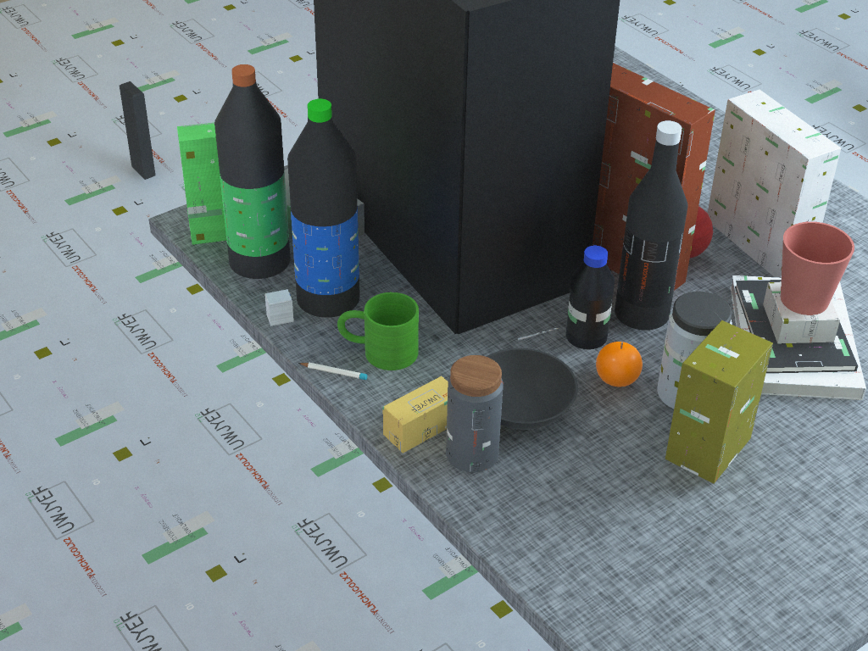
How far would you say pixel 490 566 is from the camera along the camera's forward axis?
1.564 meters

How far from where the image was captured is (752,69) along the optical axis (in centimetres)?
396.8

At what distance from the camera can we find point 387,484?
2729 mm

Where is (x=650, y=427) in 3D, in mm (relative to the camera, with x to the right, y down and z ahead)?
(273, 129, 1735)

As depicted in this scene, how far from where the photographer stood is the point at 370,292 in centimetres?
192.9

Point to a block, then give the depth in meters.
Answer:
[279, 307], 1.854 meters

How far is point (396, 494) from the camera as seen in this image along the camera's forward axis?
2709 millimetres

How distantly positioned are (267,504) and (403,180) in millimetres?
1035

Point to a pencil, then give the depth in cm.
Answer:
(335, 370), 179.7 cm

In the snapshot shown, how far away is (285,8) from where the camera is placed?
13.800 feet

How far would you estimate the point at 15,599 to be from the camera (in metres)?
2.502

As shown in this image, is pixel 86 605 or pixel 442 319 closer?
pixel 442 319

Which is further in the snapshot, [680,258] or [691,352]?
[680,258]

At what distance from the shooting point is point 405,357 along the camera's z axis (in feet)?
5.907

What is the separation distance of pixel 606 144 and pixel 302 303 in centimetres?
46.7

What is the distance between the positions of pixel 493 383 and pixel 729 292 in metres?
0.510

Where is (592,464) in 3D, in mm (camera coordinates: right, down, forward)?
(195, 171, 1685)

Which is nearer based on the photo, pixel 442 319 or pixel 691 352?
pixel 691 352

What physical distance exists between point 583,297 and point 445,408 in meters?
0.245
